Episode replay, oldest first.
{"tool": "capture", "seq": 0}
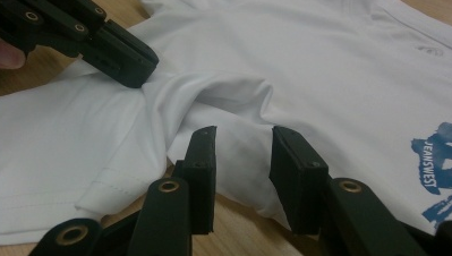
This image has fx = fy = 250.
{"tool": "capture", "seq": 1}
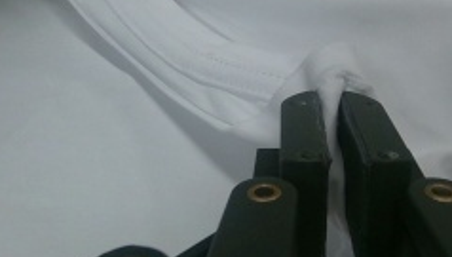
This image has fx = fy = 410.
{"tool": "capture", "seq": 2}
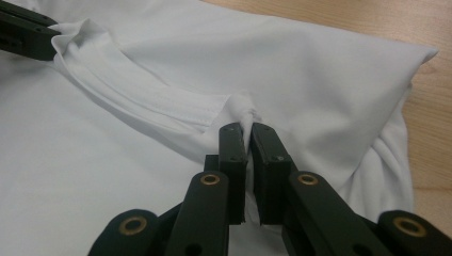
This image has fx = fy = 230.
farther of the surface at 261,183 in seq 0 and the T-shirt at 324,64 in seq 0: T-shirt at 324,64 in seq 0
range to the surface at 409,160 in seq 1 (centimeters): 7.0
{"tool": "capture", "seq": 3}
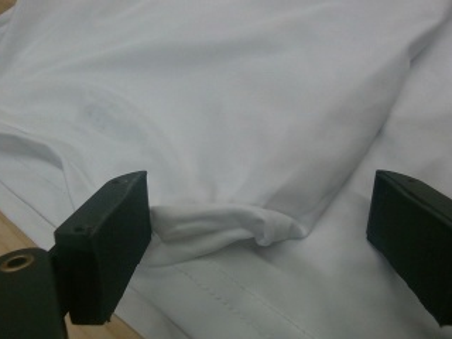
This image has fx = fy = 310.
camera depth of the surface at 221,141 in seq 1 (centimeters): 12.1
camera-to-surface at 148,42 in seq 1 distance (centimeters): 15.7
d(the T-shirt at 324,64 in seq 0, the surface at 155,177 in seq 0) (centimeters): 14.4
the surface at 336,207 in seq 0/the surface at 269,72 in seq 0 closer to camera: surface at 336,207 in seq 0
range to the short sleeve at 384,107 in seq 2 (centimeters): 9.3
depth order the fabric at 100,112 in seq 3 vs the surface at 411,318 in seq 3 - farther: fabric at 100,112 in seq 3
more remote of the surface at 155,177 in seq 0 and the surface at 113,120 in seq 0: surface at 113,120 in seq 0
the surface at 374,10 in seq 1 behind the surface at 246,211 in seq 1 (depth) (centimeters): 5.5
